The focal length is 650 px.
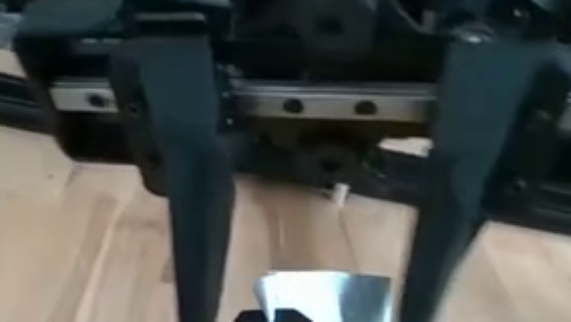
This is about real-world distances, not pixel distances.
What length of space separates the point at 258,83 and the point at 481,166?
6.7 cm

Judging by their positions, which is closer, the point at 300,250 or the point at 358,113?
the point at 358,113

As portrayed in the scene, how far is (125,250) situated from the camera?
0.442 metres

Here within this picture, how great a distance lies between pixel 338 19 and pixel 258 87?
1.12 inches

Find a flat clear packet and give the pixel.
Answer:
[326, 310]

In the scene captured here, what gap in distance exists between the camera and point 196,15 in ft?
0.612

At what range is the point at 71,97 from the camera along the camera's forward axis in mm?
193

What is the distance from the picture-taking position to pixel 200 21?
18.5 cm

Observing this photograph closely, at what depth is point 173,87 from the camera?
0.550 feet

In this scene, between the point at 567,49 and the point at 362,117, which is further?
the point at 362,117

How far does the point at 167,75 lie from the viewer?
0.551 ft

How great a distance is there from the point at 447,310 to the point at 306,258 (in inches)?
4.20

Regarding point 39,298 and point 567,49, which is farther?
point 39,298

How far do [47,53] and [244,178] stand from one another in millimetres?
406

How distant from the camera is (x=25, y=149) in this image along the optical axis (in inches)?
20.85

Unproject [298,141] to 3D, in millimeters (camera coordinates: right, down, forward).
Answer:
(3, -6, 203)

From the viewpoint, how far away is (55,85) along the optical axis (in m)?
0.190

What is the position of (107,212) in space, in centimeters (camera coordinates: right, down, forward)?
(-13.4, 3.8, 47.8)
